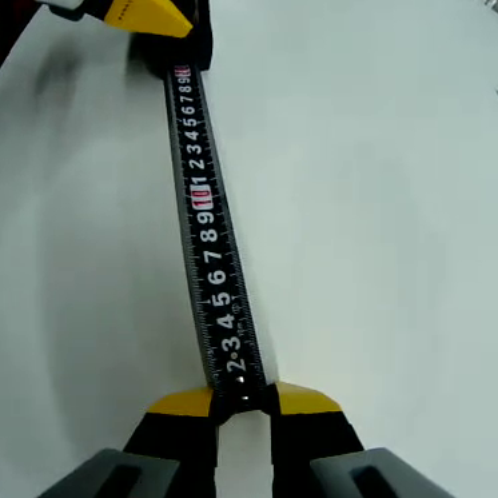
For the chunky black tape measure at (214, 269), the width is 2.1 cm.
